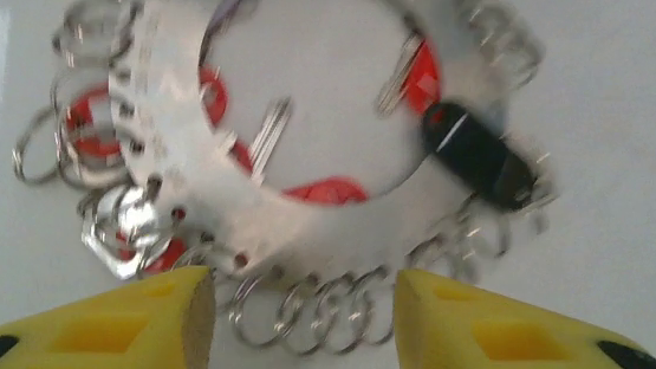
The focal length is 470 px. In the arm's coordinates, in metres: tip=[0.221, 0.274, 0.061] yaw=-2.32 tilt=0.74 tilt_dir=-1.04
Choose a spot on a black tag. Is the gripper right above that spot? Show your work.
Black tag: pixel (478, 151)
Going straight down, the gripper lands at: (262, 270)
Gap right in the image: about 0.073 m
Gap up in the image: about 0.039 m
Image right, in the arm's axes = (cos(yaw), sin(yaw)) = (cos(-2.32), sin(-2.32)) = (-0.681, -0.732)
Image up, in the arm's axes = (-sin(yaw), cos(yaw)) = (0.732, -0.681)
Move = gap right * image right + gap up * image up = 0.073 * (-0.681, -0.732) + 0.039 * (0.732, -0.681) = (-0.021, -0.080) m
New position = tip + move = (0.221, 0.274) + (-0.021, -0.080) = (0.200, 0.194) m
Length of the move = sqrt((-0.021)^2 + (-0.080)^2) = 0.083 m
Lined up (within 0.02 m)? 0.083 >= 0.02, so no
